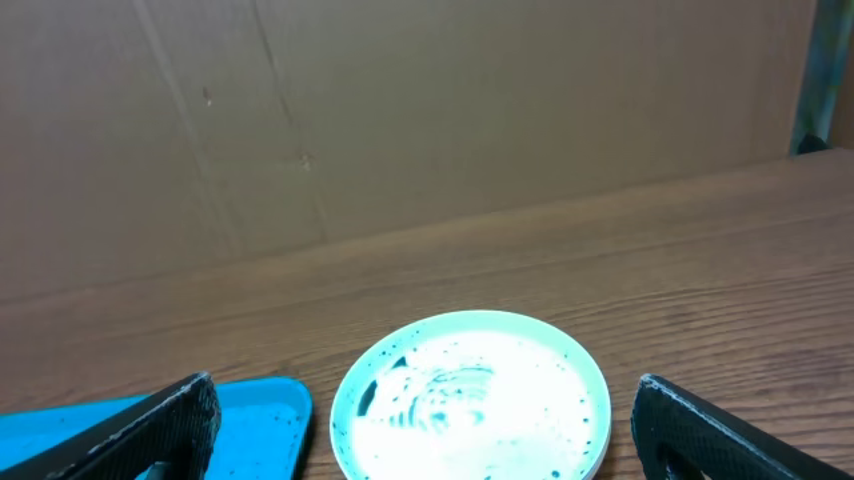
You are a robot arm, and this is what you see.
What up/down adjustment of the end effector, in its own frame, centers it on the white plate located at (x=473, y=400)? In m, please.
0.165 m down

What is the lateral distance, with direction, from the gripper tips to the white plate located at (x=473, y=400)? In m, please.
0.035 m to the right

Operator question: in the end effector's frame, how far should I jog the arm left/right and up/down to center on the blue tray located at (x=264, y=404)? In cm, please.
13.4 cm to the left / 20.6 cm down

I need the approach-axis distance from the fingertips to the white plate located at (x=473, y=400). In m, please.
0.164 m

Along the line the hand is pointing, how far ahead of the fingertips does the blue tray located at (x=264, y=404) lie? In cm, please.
19.9 cm

